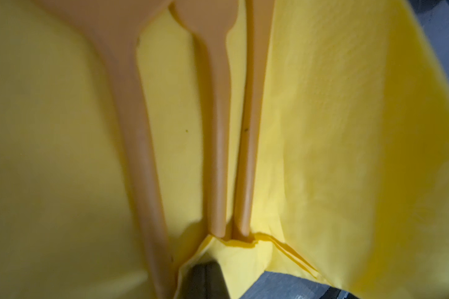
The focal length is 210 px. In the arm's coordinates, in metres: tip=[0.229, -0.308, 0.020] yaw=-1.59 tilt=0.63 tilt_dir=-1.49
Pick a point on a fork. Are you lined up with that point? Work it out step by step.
Fork: pixel (205, 2)
Going straight down, the gripper lands at: (198, 276)
Offset right in the image ≈ 0.003 m
Offset up in the image ≈ 0.099 m
Image right, in the arm's axes = (cos(yaw), sin(yaw)) = (cos(-1.59), sin(-1.59)) = (-0.019, -1.000)
Image up, in the arm's axes = (-sin(yaw), cos(yaw)) = (1.000, -0.019)
Move = offset right · image right + offset up · image up = 0.003 · (-0.019, -1.000) + 0.099 · (1.000, -0.019) = (0.099, -0.005) m
New position = tip + move = (0.229, -0.308) + (0.099, -0.005) = (0.328, -0.313) m
Length of the move = √(0.099² + (-0.005)²) = 0.099 m
Lined up (within 0.02 m)? 0.099 ≥ 0.02, so no
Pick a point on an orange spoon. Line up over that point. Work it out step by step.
Orange spoon: pixel (108, 6)
Going straight down, the gripper lands at: (198, 276)
Offset right in the image ≈ -0.024 m
Offset up in the image ≈ 0.095 m
Image right, in the arm's axes = (cos(yaw), sin(yaw)) = (cos(-1.59), sin(-1.59)) = (-0.019, -1.000)
Image up, in the arm's axes = (-sin(yaw), cos(yaw)) = (1.000, -0.019)
Move = offset right · image right + offset up · image up = -0.024 · (-0.019, -1.000) + 0.095 · (1.000, -0.019) = (0.095, 0.022) m
New position = tip + move = (0.229, -0.308) + (0.095, 0.022) = (0.324, -0.286) m
Length of the move = √(0.095² + 0.022²) = 0.098 m
Lined up before moving (within 0.02 m)? 0.098 ≥ 0.02, so no
